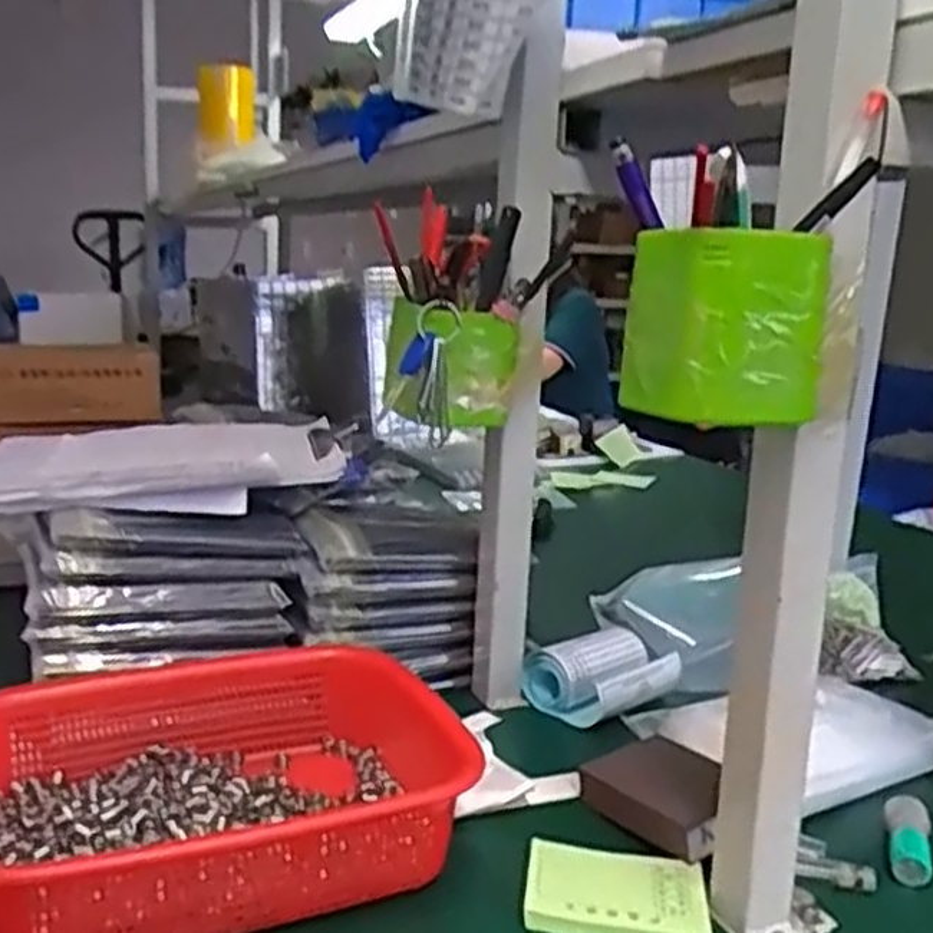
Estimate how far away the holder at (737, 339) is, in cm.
45.7
